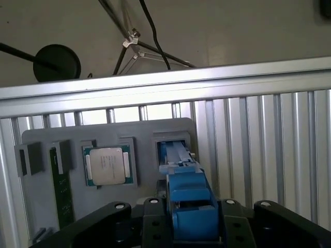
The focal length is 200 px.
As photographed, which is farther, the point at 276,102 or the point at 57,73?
the point at 57,73

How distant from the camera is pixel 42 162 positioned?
0.239 m

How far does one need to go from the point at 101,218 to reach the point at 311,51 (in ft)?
4.136

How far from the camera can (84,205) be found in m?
0.247

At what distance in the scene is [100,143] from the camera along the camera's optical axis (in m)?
0.238

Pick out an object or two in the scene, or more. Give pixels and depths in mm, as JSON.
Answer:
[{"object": "fixture", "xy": [103, 137], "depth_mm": 238}, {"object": "green memory stick", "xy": [61, 186], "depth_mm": 228}]

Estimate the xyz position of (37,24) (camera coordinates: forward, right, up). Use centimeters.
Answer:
(103.6, -66.7, 52.0)

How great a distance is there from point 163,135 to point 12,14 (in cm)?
127.3

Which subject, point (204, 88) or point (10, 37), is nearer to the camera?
point (204, 88)

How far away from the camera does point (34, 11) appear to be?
1030mm

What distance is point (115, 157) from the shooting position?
227 millimetres

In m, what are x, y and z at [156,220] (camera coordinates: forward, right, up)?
(0.086, -0.005, -0.041)

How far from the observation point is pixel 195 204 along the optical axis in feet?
0.314

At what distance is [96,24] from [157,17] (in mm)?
314

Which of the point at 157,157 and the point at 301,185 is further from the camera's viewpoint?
the point at 301,185

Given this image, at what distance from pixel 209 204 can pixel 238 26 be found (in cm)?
109.8

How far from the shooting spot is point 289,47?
1004 millimetres

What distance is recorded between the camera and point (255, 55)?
1.008 meters
